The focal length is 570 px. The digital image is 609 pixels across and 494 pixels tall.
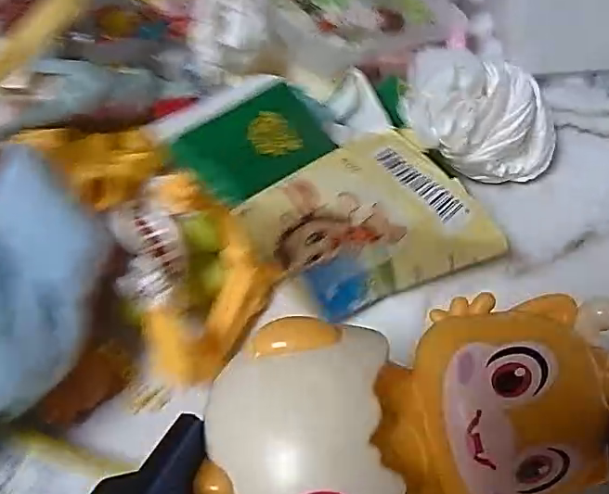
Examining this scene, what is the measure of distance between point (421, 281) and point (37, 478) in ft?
0.54

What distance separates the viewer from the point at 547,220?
0.694 feet

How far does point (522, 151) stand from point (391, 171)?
0.211 feet

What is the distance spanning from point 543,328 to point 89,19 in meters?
0.28

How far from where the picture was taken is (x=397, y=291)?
0.671 feet

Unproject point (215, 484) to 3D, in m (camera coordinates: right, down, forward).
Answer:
(-0.018, 0.043, 0.098)

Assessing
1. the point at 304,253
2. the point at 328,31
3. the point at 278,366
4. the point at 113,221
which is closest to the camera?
the point at 278,366

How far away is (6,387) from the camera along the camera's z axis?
172 millimetres

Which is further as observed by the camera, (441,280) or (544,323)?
(441,280)

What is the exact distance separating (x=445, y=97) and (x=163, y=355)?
5.34 inches

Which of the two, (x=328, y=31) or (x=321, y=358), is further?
(x=328, y=31)

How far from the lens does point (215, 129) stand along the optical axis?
6.47 inches

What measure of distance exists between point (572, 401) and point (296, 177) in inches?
3.85

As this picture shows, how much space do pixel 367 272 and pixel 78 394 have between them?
123mm

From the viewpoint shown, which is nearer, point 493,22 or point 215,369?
point 215,369

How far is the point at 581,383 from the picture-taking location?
10.3 centimetres

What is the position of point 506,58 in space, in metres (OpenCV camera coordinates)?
(0.096, -0.094, 0.258)

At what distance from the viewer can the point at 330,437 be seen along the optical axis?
0.10 meters

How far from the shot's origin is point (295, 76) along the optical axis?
23.6cm

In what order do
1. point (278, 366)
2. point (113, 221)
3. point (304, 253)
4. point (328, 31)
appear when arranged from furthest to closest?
point (328, 31) > point (113, 221) > point (304, 253) > point (278, 366)

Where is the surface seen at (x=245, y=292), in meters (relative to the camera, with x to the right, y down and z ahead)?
(-0.022, 0.017, 0.210)

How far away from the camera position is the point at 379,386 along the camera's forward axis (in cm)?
10.9

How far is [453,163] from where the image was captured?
215mm
